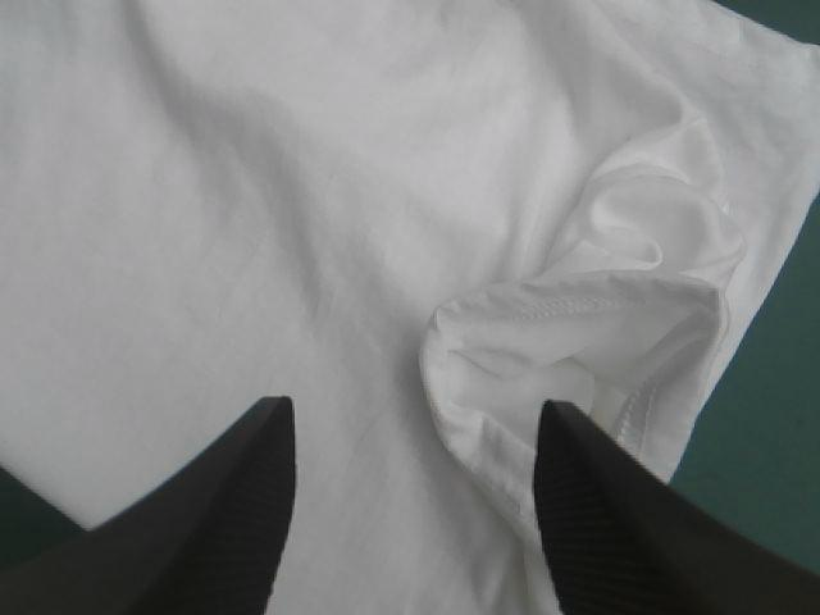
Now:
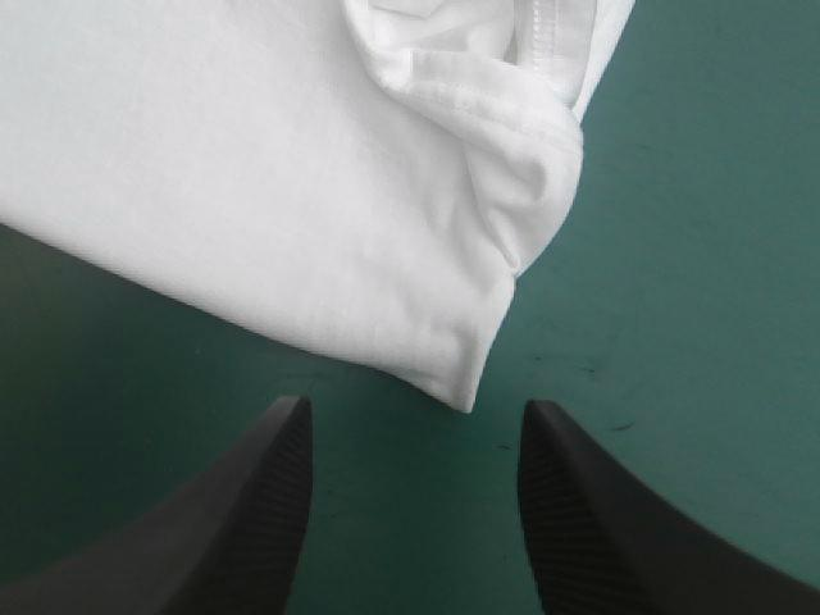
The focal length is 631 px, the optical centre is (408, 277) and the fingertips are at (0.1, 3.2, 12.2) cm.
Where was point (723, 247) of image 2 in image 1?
out of view
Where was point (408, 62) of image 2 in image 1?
[477, 430]
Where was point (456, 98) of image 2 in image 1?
[523, 503]
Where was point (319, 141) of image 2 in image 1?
[376, 475]
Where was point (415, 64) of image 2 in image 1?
[485, 436]
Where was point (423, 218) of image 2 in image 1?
[469, 585]
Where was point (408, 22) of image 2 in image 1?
[484, 378]
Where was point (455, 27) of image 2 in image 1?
[530, 403]
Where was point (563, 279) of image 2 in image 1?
out of view
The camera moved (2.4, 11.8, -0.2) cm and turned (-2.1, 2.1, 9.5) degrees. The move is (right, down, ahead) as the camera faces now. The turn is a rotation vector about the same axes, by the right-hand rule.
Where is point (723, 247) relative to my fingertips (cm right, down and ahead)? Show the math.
Same point in image 1: out of view, so can't triangulate
Depth ~ 23.5 cm
Right of the camera = (x - centre x) * depth / focal length = (723 - 408) * 23.5 / 631 = 11.7 cm
Down from the camera = (y - centre y) * depth / focal length = (247 - 277) * 23.5 / 631 = -1.1 cm
Offset = (right, down, depth) - fingertips = (11.7, -1.1, 23.5) - (0.1, 3.2, 12.2) = (11.6, -4.3, 11.3) cm
Would the fingertips close on that exact spot? no
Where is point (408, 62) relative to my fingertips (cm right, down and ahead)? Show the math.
Same point in image 1: (477, 430)
Lens distortion: small
With the camera's turn undone = (477, 430) rotated by (2.1, -2.1, -9.5) degrees = (475, 394)
Disparity in y = 394 - 62 = 332 px
Pixels from centre = 394 - 277 = 117 px
Depth = (focal length * move down - pixels from centre * move ahead) / disparity = (631 * 11.8 - 117 * (-0.2)) / 332 = (7445.8 - (-23.4)) / 332 = 7469.2 / 332 = 22.5 cm
Right of the camera = (x - centre x) * depth / focal length = (408 - 408) * 22.5 / 631 = 0.0 cm
Down from the camera = (y - centre y) * depth / focal length = (62 - 277) * 22.5 / 631 = -7.7 cm
Offset = (right, down, depth) - fingertips = (0.0, -7.7, 22.5) - (0.1, 3.2, 12.2) = (-0.1, -10.9, 10.3) cm
Would the fingertips close on that exact spot? no
